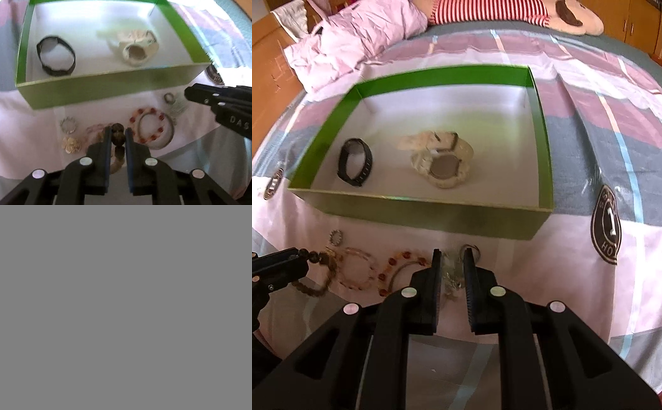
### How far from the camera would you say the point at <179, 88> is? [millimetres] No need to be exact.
That's 273 millimeters.

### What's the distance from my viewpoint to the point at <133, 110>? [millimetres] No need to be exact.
I'd estimate 229 millimeters.

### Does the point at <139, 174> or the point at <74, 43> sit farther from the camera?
My answer is the point at <74, 43>.

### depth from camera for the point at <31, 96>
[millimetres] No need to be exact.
Maybe 151 millimeters.

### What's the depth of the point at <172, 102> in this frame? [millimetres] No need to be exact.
About 255 millimeters from the camera.

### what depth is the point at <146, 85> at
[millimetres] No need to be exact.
223 millimeters, roughly.

